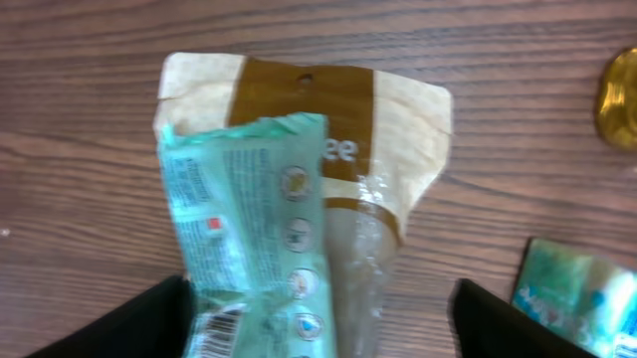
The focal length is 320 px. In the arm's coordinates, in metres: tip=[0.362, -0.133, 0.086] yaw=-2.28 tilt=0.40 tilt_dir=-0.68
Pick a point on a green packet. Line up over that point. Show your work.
Green packet: pixel (242, 170)
Going straight down, the gripper lands at: (317, 264)
Error right in the image: about -0.030 m
Error up in the image: about 0.035 m
Image right, in the arm's axes = (cos(yaw), sin(yaw)) = (cos(-2.28), sin(-2.28)) = (-0.651, -0.759)
Image up, in the arm's axes = (-sin(yaw), cos(yaw)) = (0.759, -0.651)
Move = error right * image right + error up * image up = -0.030 * (-0.651, -0.759) + 0.035 * (0.759, -0.651) = (0.046, 0.000) m
New position = tip + move = (0.362, -0.133) + (0.046, 0.000) = (0.408, -0.133) m
Distance to move = sqrt(0.046^2 + 0.000^2) = 0.046 m
Lined up to begin with (within 0.02 m)? 0.046 >= 0.02, so no
